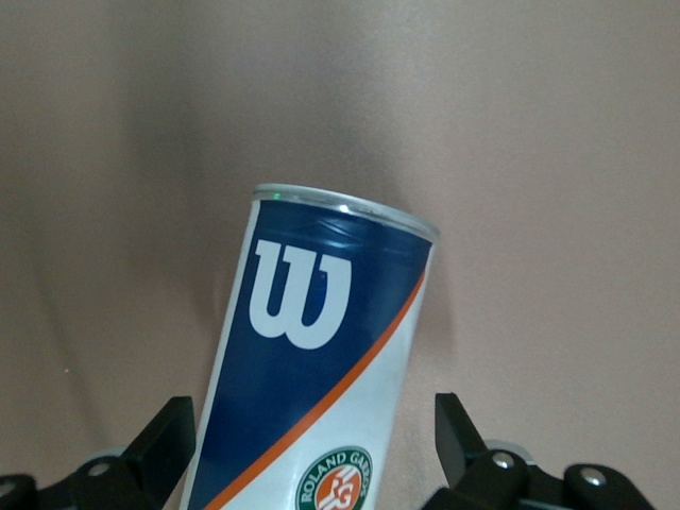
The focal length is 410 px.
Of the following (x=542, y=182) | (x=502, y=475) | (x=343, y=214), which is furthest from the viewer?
(x=542, y=182)

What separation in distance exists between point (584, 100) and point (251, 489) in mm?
230

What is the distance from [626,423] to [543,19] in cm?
20.9

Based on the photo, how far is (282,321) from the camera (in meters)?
0.134

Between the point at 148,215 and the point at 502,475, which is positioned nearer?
the point at 502,475

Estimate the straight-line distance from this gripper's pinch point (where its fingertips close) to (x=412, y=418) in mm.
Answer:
69

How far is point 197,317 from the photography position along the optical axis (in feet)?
0.685

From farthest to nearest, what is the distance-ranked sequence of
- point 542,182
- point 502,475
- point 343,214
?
point 542,182 > point 343,214 > point 502,475

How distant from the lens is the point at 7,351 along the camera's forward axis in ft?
0.706

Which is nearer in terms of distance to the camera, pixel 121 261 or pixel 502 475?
pixel 502 475

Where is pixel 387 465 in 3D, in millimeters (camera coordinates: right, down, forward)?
(22, 105, 206)

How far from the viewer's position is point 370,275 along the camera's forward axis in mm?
135

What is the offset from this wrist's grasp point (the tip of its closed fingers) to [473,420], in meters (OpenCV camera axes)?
(0.076, 0.022, 0.040)

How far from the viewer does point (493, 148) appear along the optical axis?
207mm

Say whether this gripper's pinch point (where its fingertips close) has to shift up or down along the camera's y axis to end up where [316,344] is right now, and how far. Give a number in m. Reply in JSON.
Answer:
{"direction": "up", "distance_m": 0.031}

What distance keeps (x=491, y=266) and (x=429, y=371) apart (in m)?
0.061

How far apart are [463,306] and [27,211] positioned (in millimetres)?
230

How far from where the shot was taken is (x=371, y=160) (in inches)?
8.20

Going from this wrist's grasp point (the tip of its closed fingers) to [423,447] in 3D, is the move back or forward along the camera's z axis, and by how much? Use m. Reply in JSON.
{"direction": "forward", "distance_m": 0.045}

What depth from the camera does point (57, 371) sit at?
214 millimetres

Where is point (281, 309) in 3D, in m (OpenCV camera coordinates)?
(-0.020, 0.017, 0.135)

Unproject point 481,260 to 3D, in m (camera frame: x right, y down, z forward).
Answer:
(0.070, 0.002, 0.206)

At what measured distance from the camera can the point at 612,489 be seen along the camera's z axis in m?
0.092

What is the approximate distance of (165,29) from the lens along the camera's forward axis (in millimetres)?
214

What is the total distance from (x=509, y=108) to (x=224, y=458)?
202 mm

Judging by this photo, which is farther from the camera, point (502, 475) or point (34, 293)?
point (34, 293)

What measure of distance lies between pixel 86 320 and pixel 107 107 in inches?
4.38
